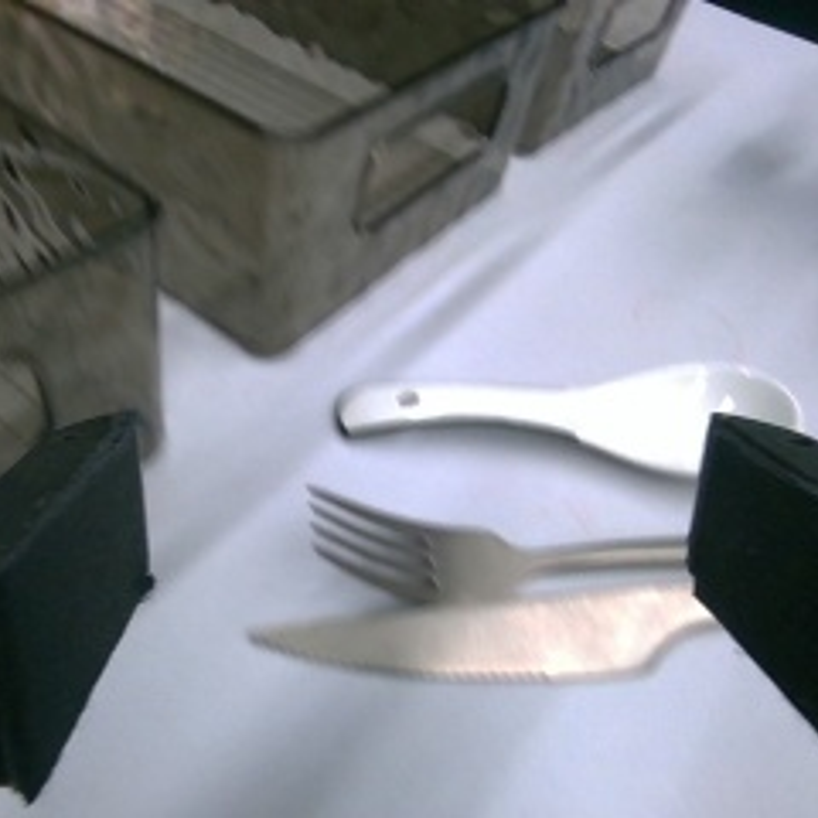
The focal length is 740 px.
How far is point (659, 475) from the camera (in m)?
0.225
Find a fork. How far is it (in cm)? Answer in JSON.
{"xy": [437, 564], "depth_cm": 19.2}
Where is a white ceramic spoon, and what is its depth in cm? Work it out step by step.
Position in the image: (639, 417)
Endpoints: (339, 420), (799, 420)
Size in the image = 799 − 339 = 460 px
Physical size ≈ 13.5 cm
Distance = focal length × physical size ÷ size in the image = 740 × 13.5 ÷ 460 = 21.7 cm
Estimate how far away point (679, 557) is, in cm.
20.4
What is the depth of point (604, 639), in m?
0.188
